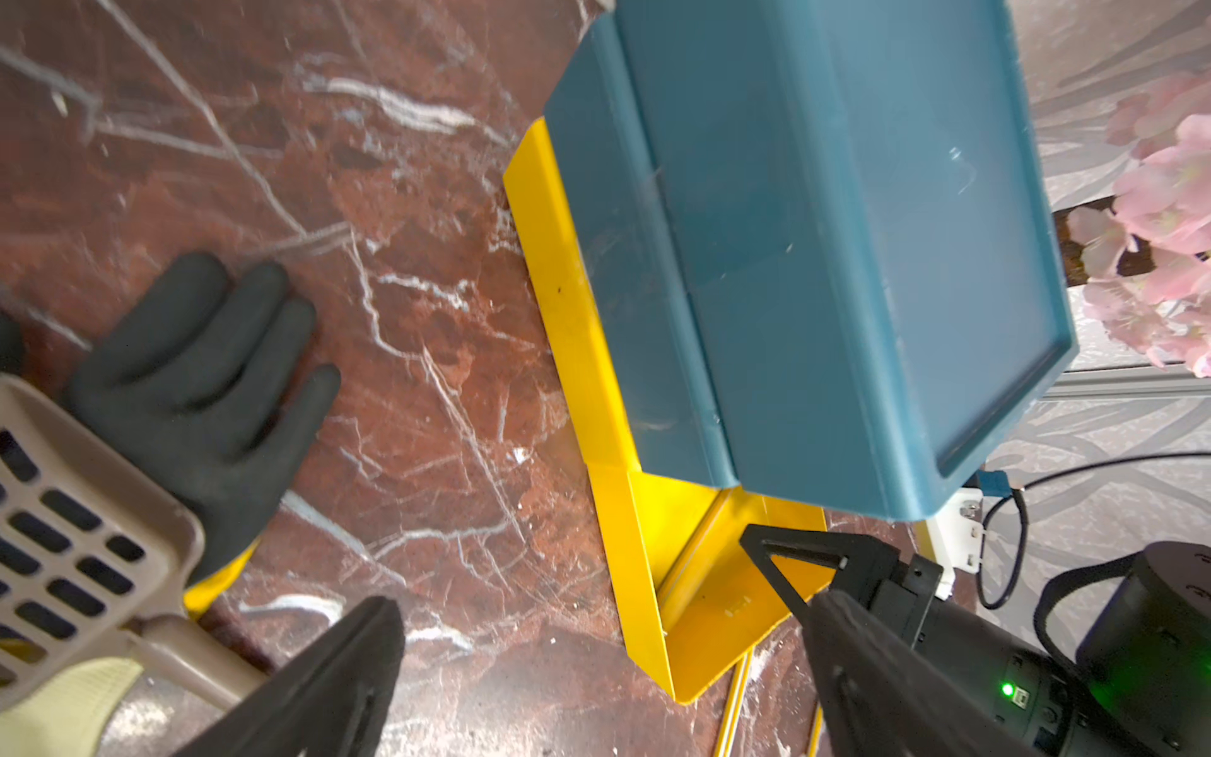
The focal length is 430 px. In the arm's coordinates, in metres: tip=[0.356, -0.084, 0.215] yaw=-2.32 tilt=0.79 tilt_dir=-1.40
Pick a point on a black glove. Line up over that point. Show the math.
Black glove: at (196, 393)
Going straight down, the gripper lands at: (434, 502)
Error right in the picture ≈ -0.112 m
Error up in the picture ≈ 0.057 m
Picture right, in the arm's axes = (cos(yaw), sin(yaw)) = (cos(-2.32), sin(-2.32)) = (-0.681, -0.732)
Picture up, in the arm's axes = (-sin(yaw), cos(yaw)) = (0.732, -0.681)
Move = error right · picture right + error up · picture up = -0.112 · (-0.681, -0.732) + 0.057 · (0.732, -0.681) = (0.118, 0.043) m
Goal = tip + move = (0.356, -0.084) + (0.118, 0.043) = (0.474, -0.041) m
Distance to move = √(0.118² + 0.043²) = 0.126 m
Already lined up (within 0.02 m)? 0.126 ≥ 0.02, so no
